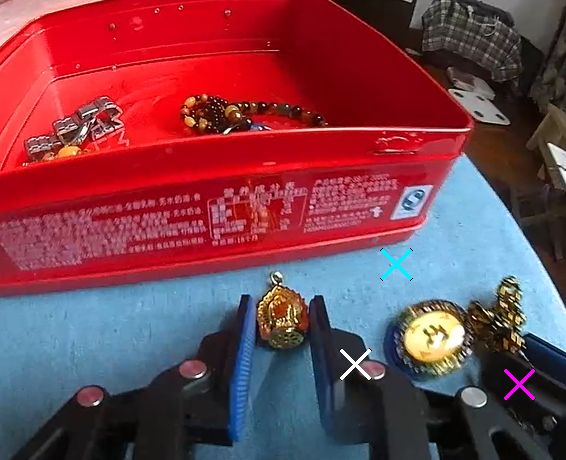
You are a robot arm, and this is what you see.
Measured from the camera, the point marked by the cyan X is 15.1 cm away.
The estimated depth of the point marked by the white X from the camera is 8.3 cm.
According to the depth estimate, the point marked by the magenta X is 9.3 cm from the camera.
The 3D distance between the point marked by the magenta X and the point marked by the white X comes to 7.2 cm.
